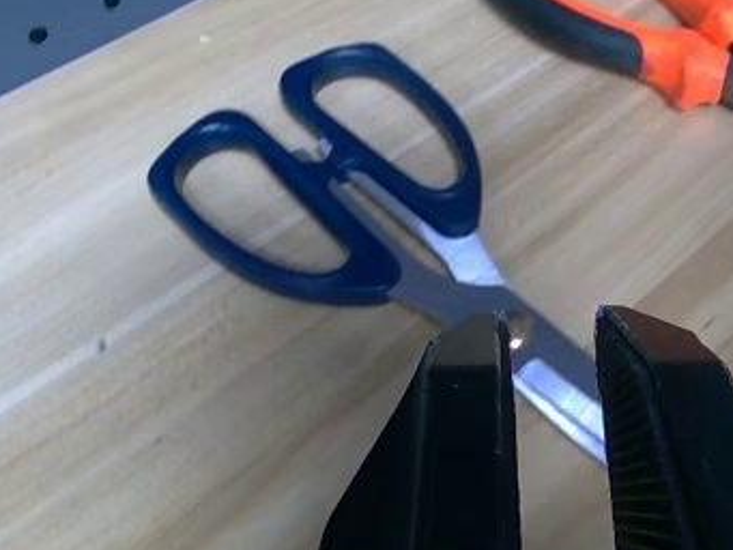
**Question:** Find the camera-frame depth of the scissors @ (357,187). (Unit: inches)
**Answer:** 9.4

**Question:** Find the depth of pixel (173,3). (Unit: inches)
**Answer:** 11.1

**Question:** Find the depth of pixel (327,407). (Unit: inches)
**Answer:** 8.0

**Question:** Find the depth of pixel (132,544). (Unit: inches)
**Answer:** 7.4

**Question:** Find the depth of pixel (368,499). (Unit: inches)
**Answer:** 2.9

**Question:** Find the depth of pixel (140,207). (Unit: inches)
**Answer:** 9.5

